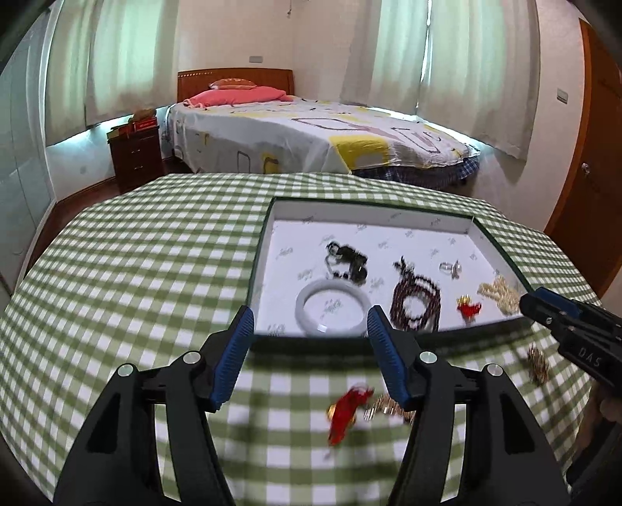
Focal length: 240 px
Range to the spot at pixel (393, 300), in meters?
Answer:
0.223 meters.
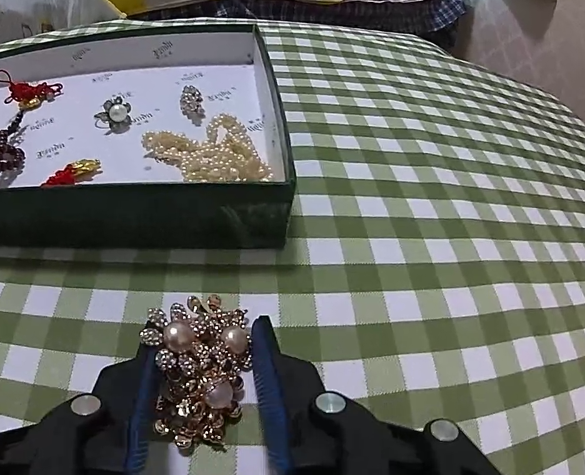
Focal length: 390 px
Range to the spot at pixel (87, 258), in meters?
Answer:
0.145 meters.
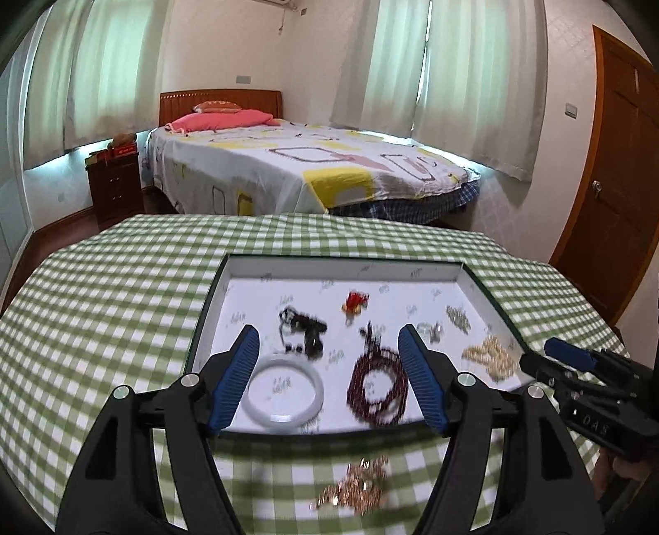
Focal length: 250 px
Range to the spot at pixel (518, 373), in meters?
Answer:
0.207 meters.
